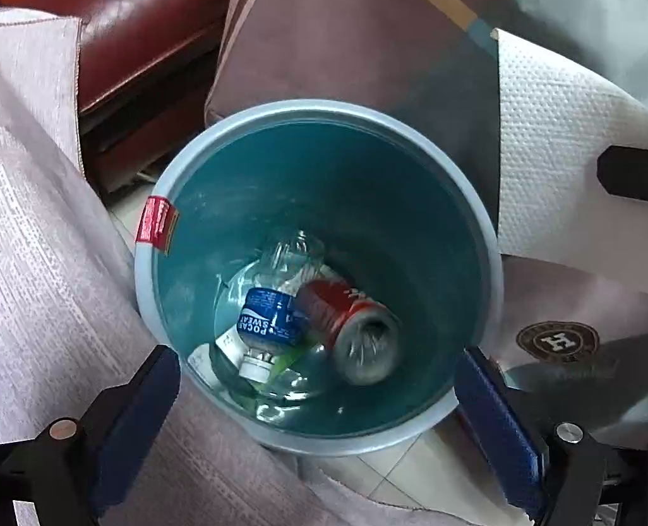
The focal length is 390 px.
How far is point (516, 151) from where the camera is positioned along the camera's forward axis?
0.135m

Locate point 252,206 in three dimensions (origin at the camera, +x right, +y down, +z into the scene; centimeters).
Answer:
(-6.2, -4.8, 32.8)

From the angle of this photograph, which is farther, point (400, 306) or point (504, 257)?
point (400, 306)

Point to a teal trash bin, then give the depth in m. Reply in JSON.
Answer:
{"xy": [480, 244], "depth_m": 0.254}

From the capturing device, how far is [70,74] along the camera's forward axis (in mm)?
281

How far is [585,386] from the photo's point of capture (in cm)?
30.8

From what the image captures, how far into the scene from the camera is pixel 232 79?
27.1 cm

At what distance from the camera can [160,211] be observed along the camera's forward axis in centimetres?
21.2

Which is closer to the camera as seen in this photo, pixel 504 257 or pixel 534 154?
pixel 534 154

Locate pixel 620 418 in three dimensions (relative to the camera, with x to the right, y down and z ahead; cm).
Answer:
(27.4, 14.5, 25.9)

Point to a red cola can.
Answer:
(348, 323)

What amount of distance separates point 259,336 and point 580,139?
1.008 ft

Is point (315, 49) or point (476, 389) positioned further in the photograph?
point (315, 49)

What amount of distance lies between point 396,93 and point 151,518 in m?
0.293

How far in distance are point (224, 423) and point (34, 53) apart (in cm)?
37.1

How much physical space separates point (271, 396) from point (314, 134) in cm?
25.6

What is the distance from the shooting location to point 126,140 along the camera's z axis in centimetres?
45.6

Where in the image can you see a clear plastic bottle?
[267,321]

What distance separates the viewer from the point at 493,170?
0.845ft

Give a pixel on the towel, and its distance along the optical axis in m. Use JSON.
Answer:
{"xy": [558, 160], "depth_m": 0.127}

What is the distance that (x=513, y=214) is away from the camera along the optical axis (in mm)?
148
